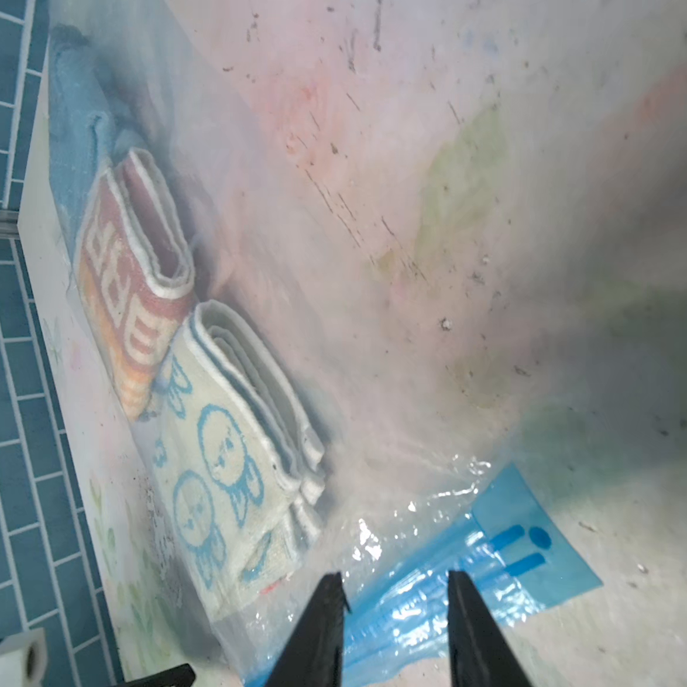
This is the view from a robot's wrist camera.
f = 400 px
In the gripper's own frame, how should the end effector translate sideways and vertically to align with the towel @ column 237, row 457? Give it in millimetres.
81 mm left, then 50 mm down.

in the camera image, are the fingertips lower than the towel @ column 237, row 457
Yes.

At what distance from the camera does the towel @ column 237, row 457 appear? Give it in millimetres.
Approx. 214 mm.

